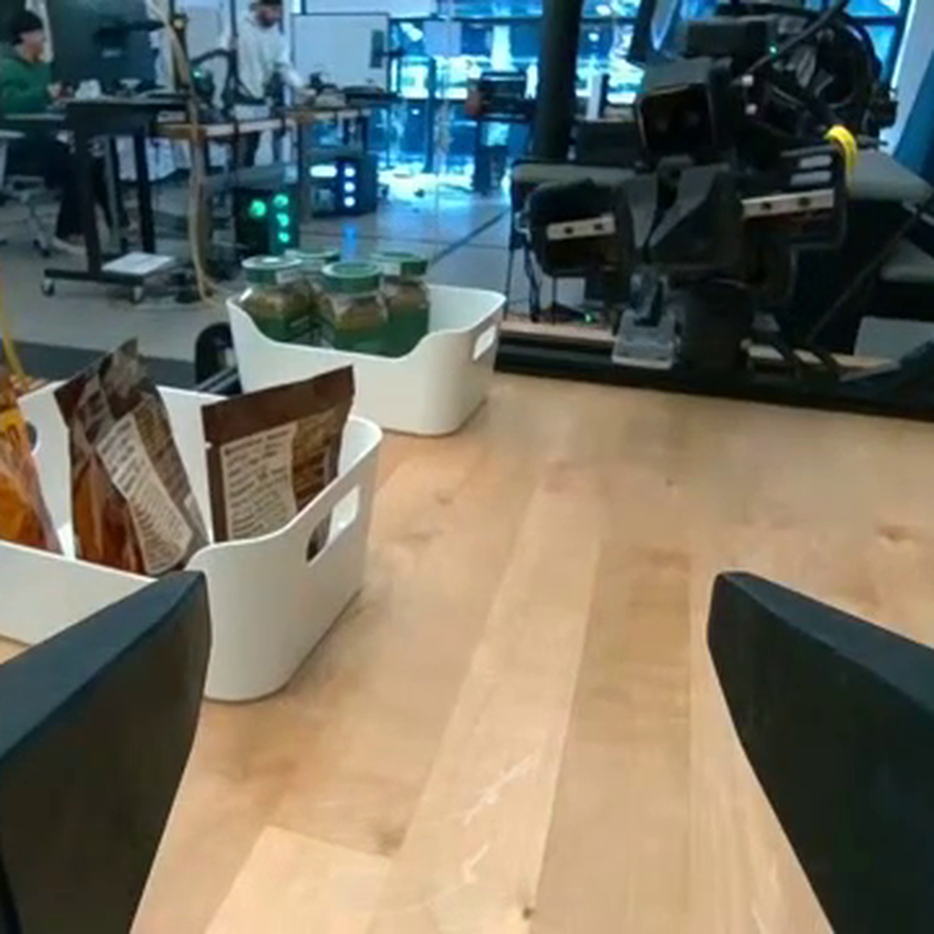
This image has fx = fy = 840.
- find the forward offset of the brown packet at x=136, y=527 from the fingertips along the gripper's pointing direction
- 8.2 inches.
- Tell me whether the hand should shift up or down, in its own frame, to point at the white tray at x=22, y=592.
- In the gripper's own frame, pointing straight at the white tray at x=22, y=592 requires the gripper to move down.
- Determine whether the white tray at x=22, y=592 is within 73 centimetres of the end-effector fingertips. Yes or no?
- yes
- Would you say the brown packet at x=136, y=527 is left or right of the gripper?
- The answer is left.
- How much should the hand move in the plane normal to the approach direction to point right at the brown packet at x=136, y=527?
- It's 4.2 inches to the left and 3.0 inches down in the gripper's frame.
